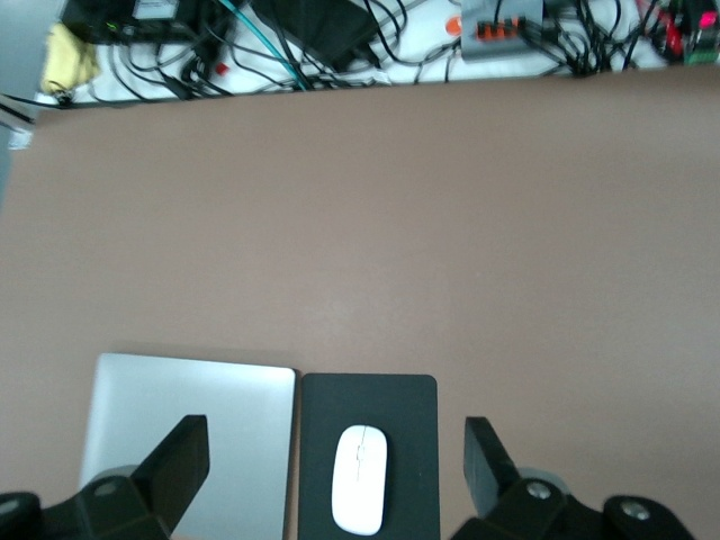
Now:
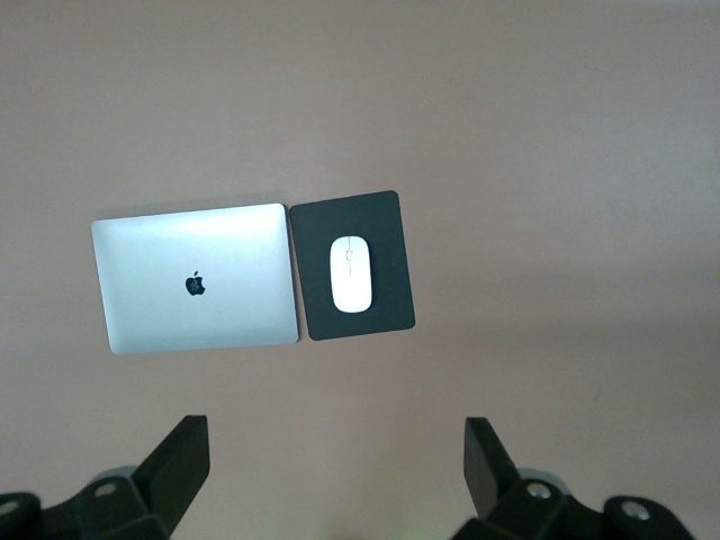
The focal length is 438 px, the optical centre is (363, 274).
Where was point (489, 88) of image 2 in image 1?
[570, 262]
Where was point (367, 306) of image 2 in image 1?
[375, 529]
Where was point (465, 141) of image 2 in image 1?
[532, 325]
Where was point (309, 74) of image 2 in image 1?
[351, 226]
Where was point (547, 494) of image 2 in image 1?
on the gripper
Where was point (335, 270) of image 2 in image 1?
[340, 471]
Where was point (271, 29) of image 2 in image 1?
[318, 177]
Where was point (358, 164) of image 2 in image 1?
[391, 335]
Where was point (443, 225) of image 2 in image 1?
hidden
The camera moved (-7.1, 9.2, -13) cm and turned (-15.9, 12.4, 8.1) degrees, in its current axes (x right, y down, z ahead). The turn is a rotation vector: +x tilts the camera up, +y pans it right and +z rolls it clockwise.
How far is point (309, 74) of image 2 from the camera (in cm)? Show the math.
Same point in image 1: (351, 226)
Lens distortion: small
Corrected for the turn = (351, 226) rotated by (15.9, -12.4, -8.1) degrees = (232, 101)
Disparity in x = 232 - 309 = -77 px
Pixels from centre = 232 - 363 = -131 px
Depth = (focal length · move right - pixels from centre · move ahead) / disparity = (438 · (-7.1) - (-131) · (-13)) / (-77) = (-3109.8 - 1703) / (-77) = -4812.8 / (-77) = 62.5 cm
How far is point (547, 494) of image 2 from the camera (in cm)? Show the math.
Same point in image 1: it moves with the camera, so can't triangulate
Depth by eye ≈ 10.2 cm
